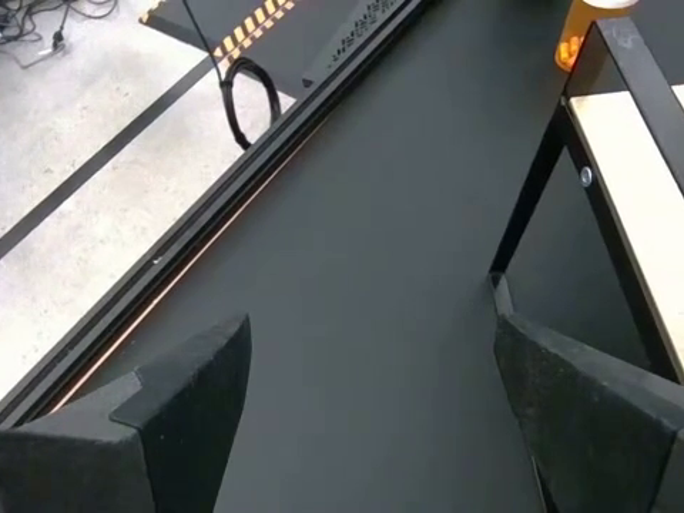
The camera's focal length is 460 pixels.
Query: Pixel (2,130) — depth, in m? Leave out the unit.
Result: 1.61
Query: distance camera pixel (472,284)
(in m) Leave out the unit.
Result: 0.30
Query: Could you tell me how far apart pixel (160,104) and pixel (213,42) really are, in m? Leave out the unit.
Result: 0.34
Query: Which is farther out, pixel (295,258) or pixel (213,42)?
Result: pixel (213,42)
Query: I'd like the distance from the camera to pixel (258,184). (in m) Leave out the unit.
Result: 0.35
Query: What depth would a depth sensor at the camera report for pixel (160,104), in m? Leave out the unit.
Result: 1.59
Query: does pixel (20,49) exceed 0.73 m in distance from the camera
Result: yep
